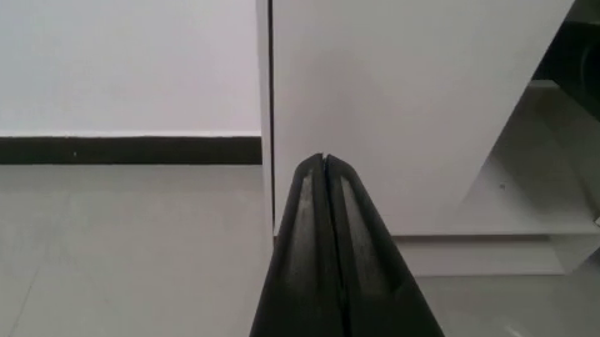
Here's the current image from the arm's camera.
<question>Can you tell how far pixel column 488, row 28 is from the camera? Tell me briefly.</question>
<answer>That's 36.8 cm.</answer>
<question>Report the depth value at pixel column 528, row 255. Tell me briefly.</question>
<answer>About 74.6 cm from the camera.</answer>
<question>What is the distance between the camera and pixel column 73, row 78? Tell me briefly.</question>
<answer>Its depth is about 69.4 cm.</answer>
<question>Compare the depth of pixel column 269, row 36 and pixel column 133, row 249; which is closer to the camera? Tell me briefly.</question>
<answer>Pixel column 269, row 36, it seems.</answer>
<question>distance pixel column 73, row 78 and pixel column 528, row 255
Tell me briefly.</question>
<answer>Roughly 87.5 cm in a straight line.</answer>
